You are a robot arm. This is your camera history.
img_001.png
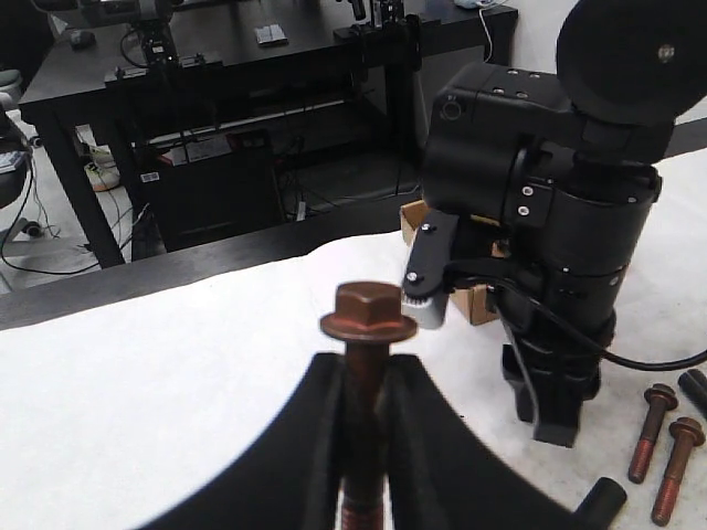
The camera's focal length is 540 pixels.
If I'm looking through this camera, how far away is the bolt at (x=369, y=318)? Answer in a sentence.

Measured from the camera, the bolt at (x=369, y=318) is 0.10 meters away.

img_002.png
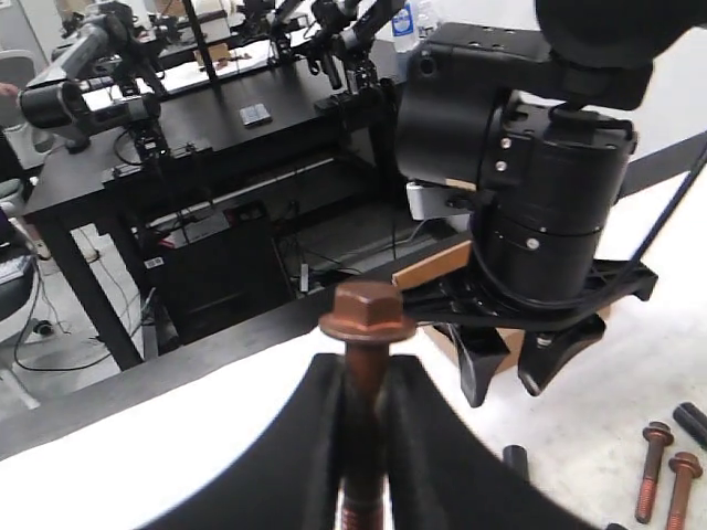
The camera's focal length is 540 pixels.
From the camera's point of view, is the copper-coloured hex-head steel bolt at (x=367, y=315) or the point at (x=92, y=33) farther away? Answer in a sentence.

Comparing the point at (x=92, y=33) with the copper-coloured hex-head steel bolt at (x=367, y=315), the object at greater depth is the point at (x=92, y=33).

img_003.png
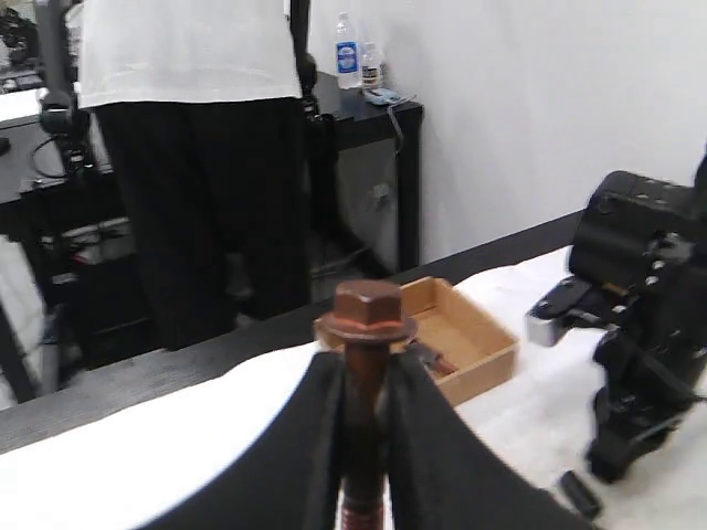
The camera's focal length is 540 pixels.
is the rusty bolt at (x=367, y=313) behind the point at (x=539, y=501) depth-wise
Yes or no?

Yes

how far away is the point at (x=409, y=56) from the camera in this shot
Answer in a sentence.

The depth of the point at (x=409, y=56) is 1.51 meters.

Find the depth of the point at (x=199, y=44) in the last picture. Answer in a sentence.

The point at (x=199, y=44) in the last picture lies at roughly 0.83 meters from the camera.

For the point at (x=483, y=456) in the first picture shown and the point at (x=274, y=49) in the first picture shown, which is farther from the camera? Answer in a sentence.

Checking the point at (x=483, y=456) in the first picture shown against the point at (x=274, y=49) in the first picture shown, the farther from the camera turns out to be the point at (x=274, y=49) in the first picture shown.

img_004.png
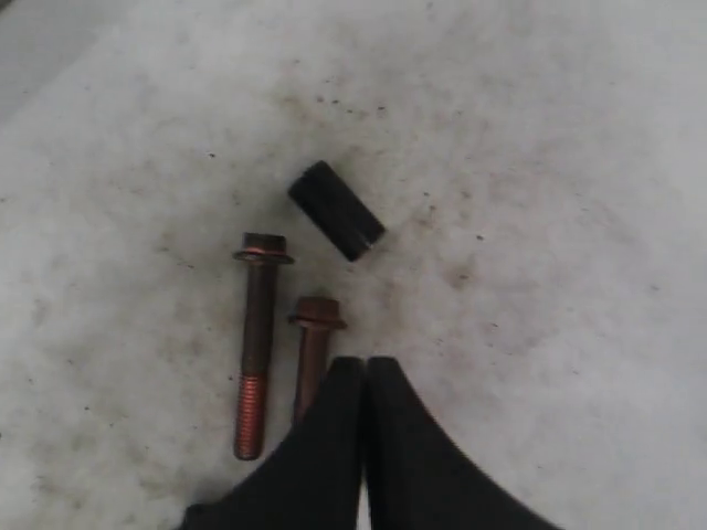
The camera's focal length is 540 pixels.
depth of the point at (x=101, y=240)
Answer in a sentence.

As far as I can tell, the point at (x=101, y=240) is 0.19 meters from the camera.

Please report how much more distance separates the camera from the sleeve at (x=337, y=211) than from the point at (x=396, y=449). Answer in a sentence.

The sleeve at (x=337, y=211) is farther from the camera than the point at (x=396, y=449) by 0.11 meters.

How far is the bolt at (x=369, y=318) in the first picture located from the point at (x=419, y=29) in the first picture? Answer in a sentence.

The real-world distance between the bolt at (x=369, y=318) in the first picture and the point at (x=419, y=29) in the first picture is approximately 1.33 meters.

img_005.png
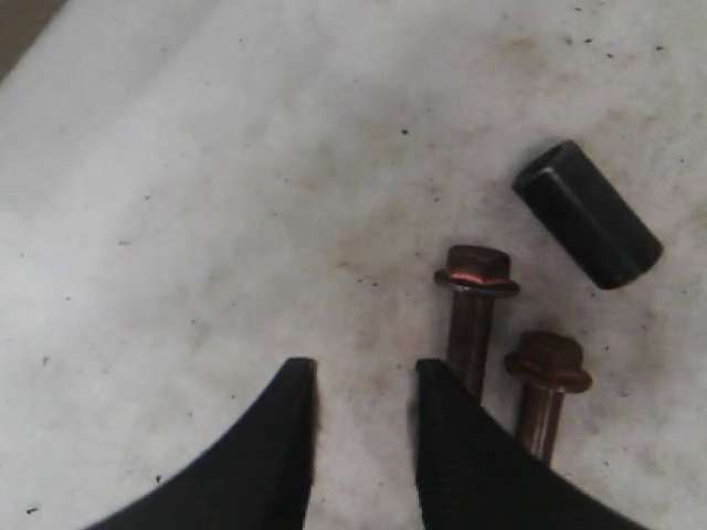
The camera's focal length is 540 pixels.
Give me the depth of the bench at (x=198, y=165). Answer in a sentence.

From the lens, the bench at (x=198, y=165) is about 0.14 meters away.

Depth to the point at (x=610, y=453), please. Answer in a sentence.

The distance between the lens and the point at (x=610, y=453) is 0.15 meters.

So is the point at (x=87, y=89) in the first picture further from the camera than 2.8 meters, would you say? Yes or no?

No

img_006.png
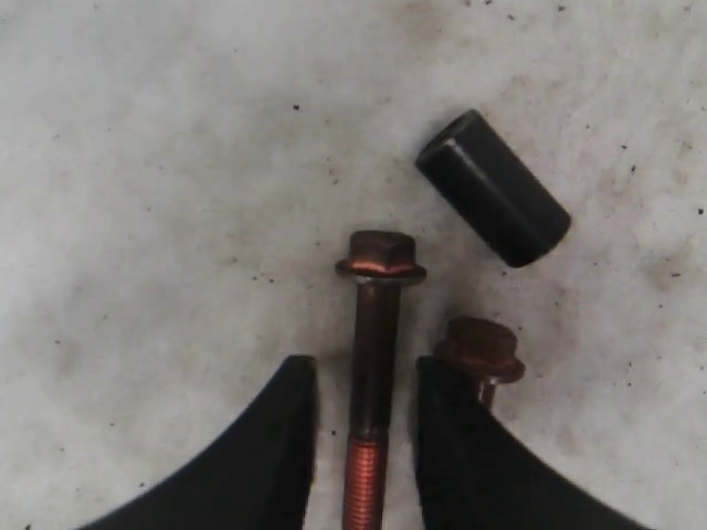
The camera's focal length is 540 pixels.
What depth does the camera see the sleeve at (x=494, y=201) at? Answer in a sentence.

In camera coordinates, the sleeve at (x=494, y=201) has a depth of 0.12 meters.

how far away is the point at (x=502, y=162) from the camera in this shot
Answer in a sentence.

The point at (x=502, y=162) has a depth from the camera of 0.12 meters.

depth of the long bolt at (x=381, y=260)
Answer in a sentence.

The z-distance from the camera to the long bolt at (x=381, y=260) is 0.11 meters.

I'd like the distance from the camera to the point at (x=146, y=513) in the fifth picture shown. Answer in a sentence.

The range from the camera to the point at (x=146, y=513) in the fifth picture shown is 0.06 meters.

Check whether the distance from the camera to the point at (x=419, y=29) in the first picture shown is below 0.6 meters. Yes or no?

No

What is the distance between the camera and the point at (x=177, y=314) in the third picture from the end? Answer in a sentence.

Measured from the camera, the point at (x=177, y=314) in the third picture from the end is 0.19 meters away.

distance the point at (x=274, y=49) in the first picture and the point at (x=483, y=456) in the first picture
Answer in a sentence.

A straight line from the point at (x=274, y=49) in the first picture to the point at (x=483, y=456) in the first picture would be 1.35 meters long.

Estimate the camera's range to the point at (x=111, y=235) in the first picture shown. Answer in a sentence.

The point at (x=111, y=235) in the first picture shown lies at roughly 1.41 meters from the camera.

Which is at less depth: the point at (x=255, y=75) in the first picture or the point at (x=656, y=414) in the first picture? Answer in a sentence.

Of the point at (x=255, y=75) in the first picture and the point at (x=656, y=414) in the first picture, the shallower in depth is the point at (x=656, y=414) in the first picture.

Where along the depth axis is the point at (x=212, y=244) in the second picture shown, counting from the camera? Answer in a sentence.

As far as I can tell, the point at (x=212, y=244) in the second picture shown is 1.73 meters from the camera.

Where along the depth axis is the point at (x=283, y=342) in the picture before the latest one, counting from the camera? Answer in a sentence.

The point at (x=283, y=342) in the picture before the latest one has a depth from the camera of 0.15 meters.

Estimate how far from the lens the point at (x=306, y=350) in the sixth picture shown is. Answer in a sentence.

The camera depth at the point at (x=306, y=350) in the sixth picture shown is 0.13 meters.

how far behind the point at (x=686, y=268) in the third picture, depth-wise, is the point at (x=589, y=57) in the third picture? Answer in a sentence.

Along the depth axis, the point at (x=589, y=57) in the third picture lies beyond the point at (x=686, y=268) in the third picture by 0.61 meters.

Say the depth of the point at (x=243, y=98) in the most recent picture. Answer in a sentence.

In camera coordinates, the point at (x=243, y=98) in the most recent picture has a depth of 0.12 meters.

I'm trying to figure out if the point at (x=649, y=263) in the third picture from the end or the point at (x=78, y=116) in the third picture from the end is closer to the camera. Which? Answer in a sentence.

Between the point at (x=649, y=263) in the third picture from the end and the point at (x=78, y=116) in the third picture from the end, the one closer to the camera is the point at (x=78, y=116) in the third picture from the end.

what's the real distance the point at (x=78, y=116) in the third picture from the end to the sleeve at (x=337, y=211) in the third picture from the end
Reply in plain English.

Straight-line distance, the point at (x=78, y=116) in the third picture from the end to the sleeve at (x=337, y=211) in the third picture from the end: 0.09 meters.

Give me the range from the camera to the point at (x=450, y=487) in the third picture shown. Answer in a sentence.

Looking through the camera, the point at (x=450, y=487) in the third picture shown is about 0.07 meters away.

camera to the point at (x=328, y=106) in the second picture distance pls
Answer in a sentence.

The image puts the point at (x=328, y=106) in the second picture at a depth of 1.37 meters.

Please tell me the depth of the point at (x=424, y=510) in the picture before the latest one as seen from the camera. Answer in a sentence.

In camera coordinates, the point at (x=424, y=510) in the picture before the latest one has a depth of 0.10 meters.

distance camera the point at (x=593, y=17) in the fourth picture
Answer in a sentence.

As far as I can tell, the point at (x=593, y=17) in the fourth picture is 0.23 meters from the camera.

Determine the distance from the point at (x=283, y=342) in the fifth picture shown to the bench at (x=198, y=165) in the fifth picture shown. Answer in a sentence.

The segment joining the point at (x=283, y=342) in the fifth picture shown and the bench at (x=198, y=165) in the fifth picture shown has a length of 0.05 meters.

